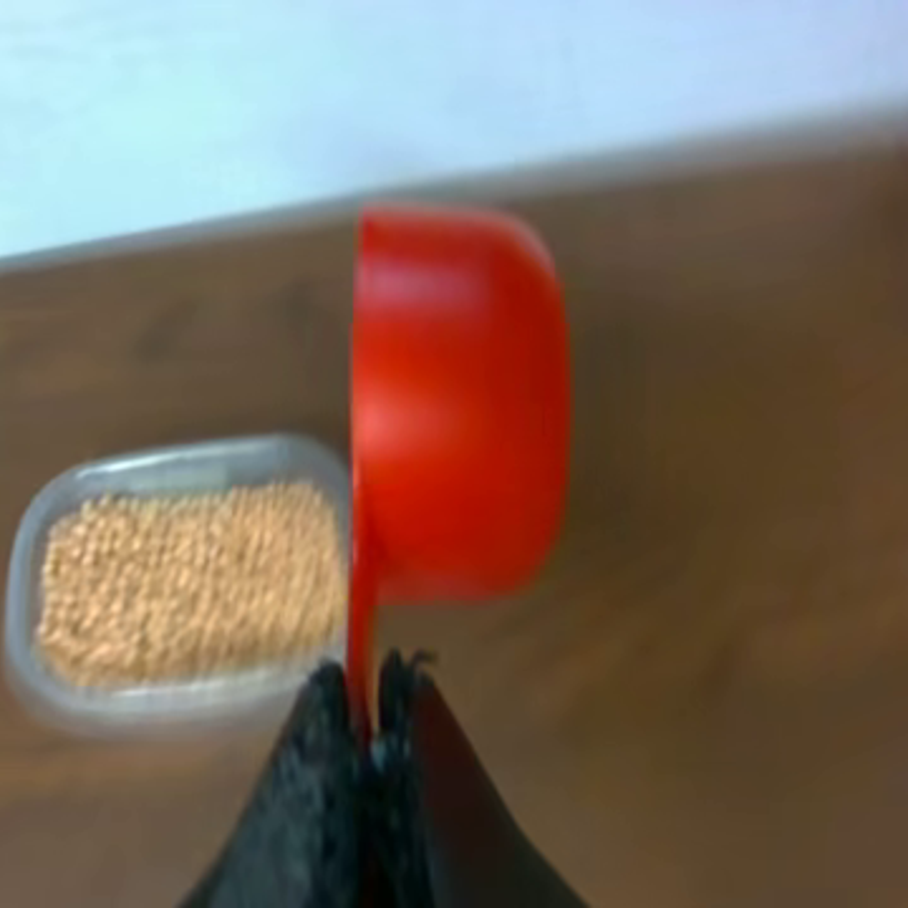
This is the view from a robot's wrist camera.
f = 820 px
Prompt: what's the forward distance to the scoop seen at [462, 364] from the fingertips along the approach axis
[centimeters]
Response: 2.3 centimeters

Prompt: Could you work out how far sideways the hand has to go to line up with the scoop seen at [462, 364]? [centimeters]
Response: right by 1.4 centimeters

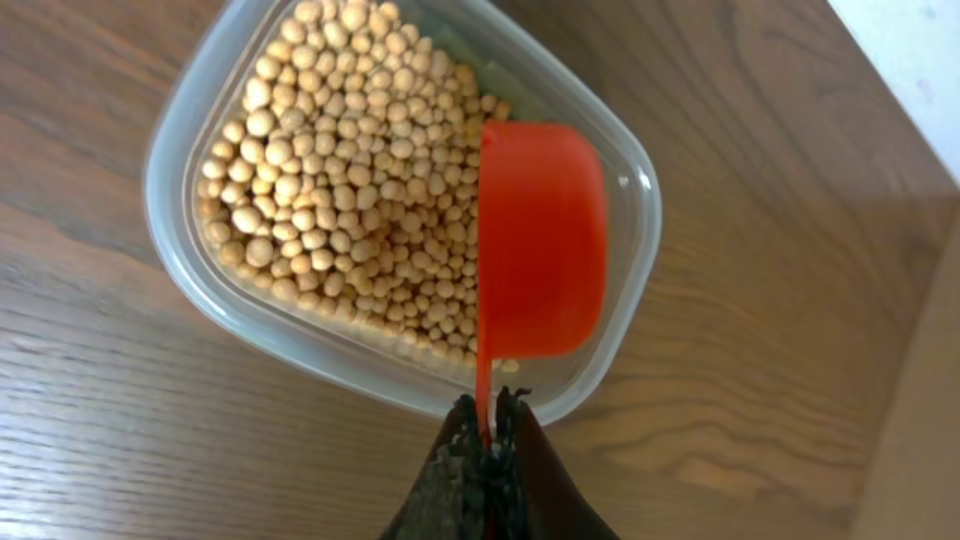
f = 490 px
Prompt: what's the forward distance to the scoop seen at [542, 200] from the fingertips along the approach axis
[centimeters]
Response: 2.8 centimeters

Prompt: Could you work out how far sideways the hand has to go to line up with the scoop seen at [542, 200]? [centimeters]
Response: right by 1.4 centimeters

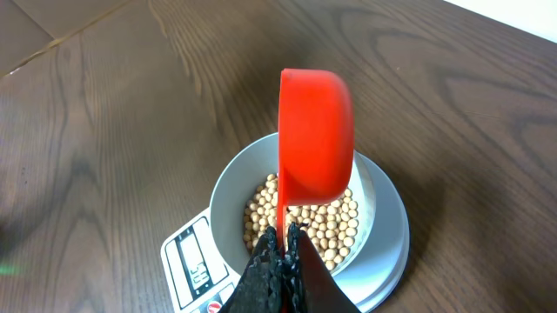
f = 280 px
Prompt: what's the forward distance to the scale seen at [202, 279] from the fingertips along the approach axis
[centimeters]
Response: 11.3 centimeters

Prompt: Could you work out how far sideways the hand has to go to line up with the scoop seen at [316, 117]? [centimeters]
Response: right by 1.4 centimeters

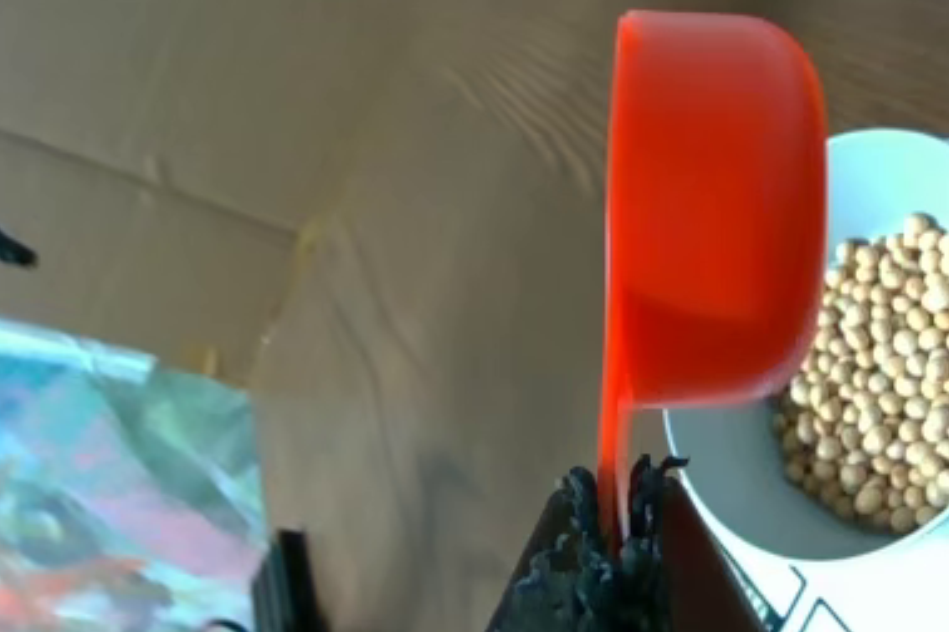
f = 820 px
Prompt: what's the forward distance to the bowl seen at [900, 174] from the fingertips along the approach axis
[centimeters]
Response: 15.2 centimeters

Prompt: Could you work out how far sideways the hand has to go to line up with the bowl seen at [900, 174]? [centimeters]
Response: right by 8.7 centimeters

